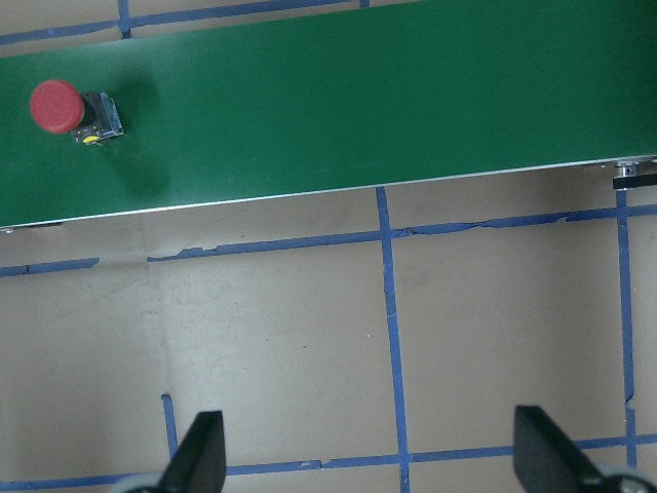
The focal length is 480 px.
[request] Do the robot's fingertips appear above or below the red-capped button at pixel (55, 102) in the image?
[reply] Below.
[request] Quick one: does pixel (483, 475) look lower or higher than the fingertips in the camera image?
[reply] Lower.
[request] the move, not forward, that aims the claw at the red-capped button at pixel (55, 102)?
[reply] 21.8 centimeters left; 14.3 centimeters up.
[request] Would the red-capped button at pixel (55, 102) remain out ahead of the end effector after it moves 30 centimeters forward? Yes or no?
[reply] No.
